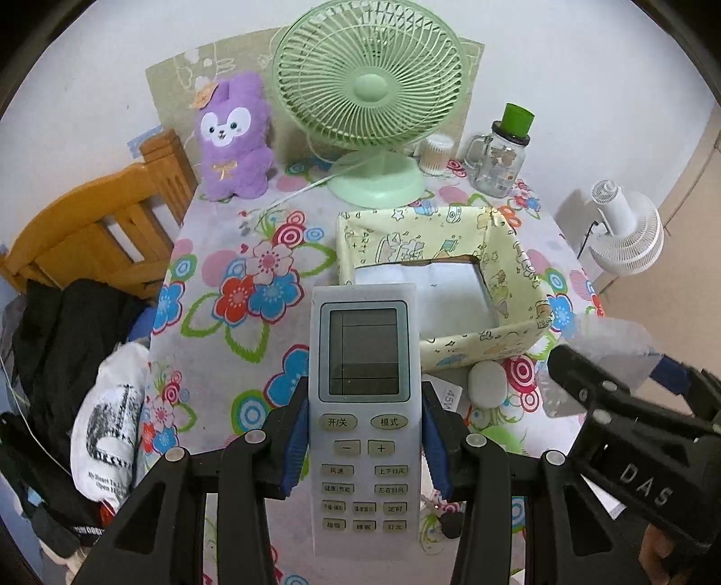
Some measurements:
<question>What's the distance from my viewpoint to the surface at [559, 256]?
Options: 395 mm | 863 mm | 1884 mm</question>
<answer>395 mm</answer>
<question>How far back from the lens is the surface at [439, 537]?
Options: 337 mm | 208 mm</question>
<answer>208 mm</answer>
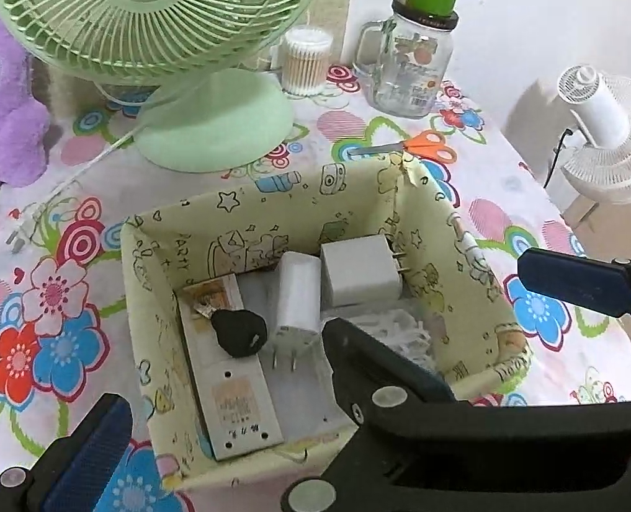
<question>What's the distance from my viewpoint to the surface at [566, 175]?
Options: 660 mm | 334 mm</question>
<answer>660 mm</answer>
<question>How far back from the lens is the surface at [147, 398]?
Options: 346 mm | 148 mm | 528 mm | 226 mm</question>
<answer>148 mm</answer>
